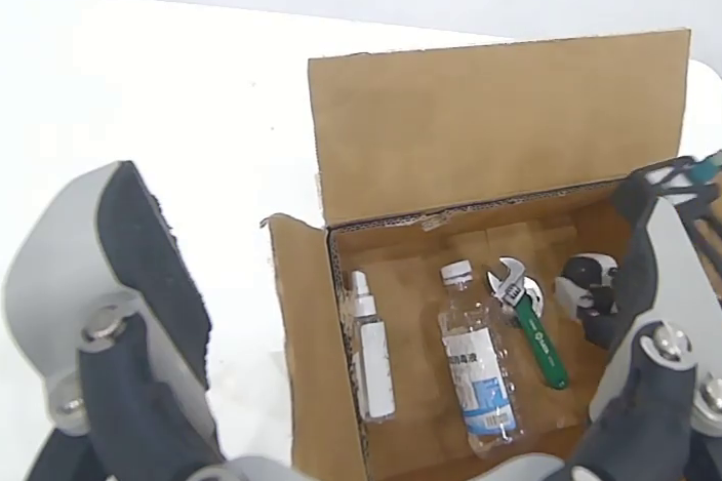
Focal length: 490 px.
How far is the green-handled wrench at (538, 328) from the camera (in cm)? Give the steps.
True size ~ 12.2 cm
Edge pixels: (507, 275), (568, 379)
Size in the image = sqrt((568 - 507)**2 + (379 - 275)**2) = 121 px
Distance = focal length * true size / size in the image = 490 * 12.2 / 121 = 49.4 cm
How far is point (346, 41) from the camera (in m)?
0.57
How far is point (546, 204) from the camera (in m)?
0.44
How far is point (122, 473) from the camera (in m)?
0.07
